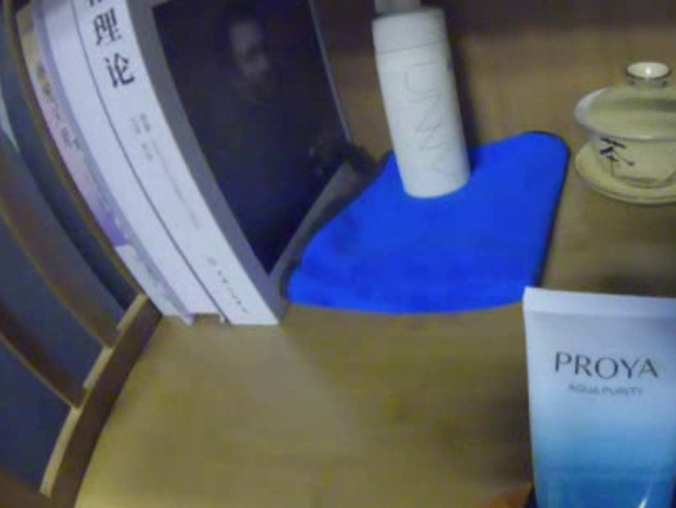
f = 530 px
**how far is it the saucer @ [650, 196] to point [452, 503]
(Unit: centimeters)**
about 20.9 cm

**which one is more distant the saucer @ [650, 196] or the white pump bottle @ [418, 88]**
the white pump bottle

**So which is further, the blue cloth @ [443, 237] or point [452, 503]?**
the blue cloth @ [443, 237]

**Looking at this photo, what's the depth of point [243, 2] in centimeters?**
about 25.7 cm

**Is the distance from the camera to point [304, 151] greater than the distance to point [661, 293]? (Y/N)**
Y

**Which has more distance from the camera: point [199, 321] or the countertop stand leaning books @ [185, 105]?**
point [199, 321]

